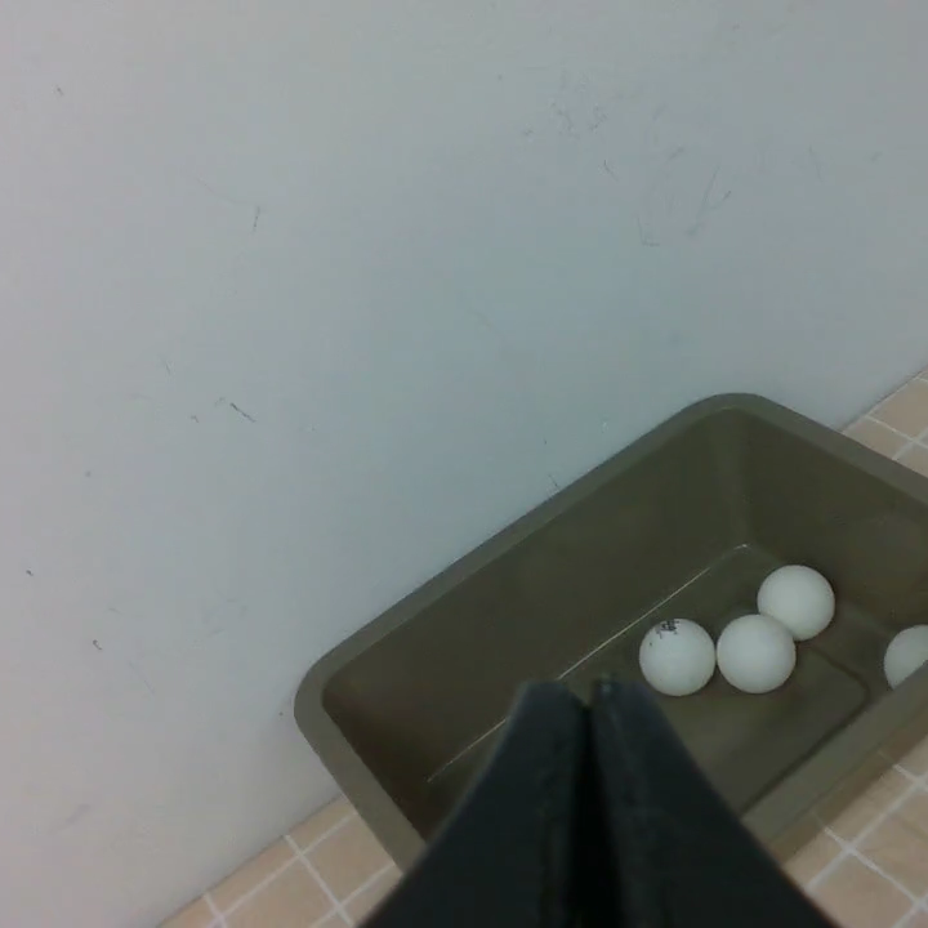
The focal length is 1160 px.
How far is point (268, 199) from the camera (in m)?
0.469
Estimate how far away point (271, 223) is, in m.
0.474
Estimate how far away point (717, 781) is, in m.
0.572
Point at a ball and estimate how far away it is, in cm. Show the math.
Position in the image: (754, 642)
Edge pixels: (717, 654), (794, 654)
Size in the image = 794 − 717 = 77 px
Real size ≈ 3.9 cm
Distance = focal length × real size ÷ size in the image = 1160 × 3.9 ÷ 77 = 58.8 cm
